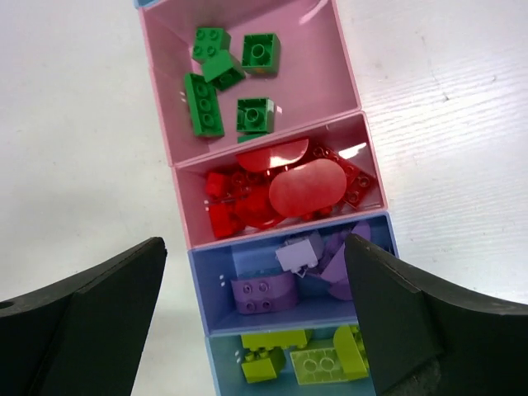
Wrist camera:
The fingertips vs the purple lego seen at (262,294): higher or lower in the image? higher
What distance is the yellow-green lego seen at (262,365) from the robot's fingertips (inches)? 8.1 inches
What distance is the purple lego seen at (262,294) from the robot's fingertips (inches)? 6.3 inches
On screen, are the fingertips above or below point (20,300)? above
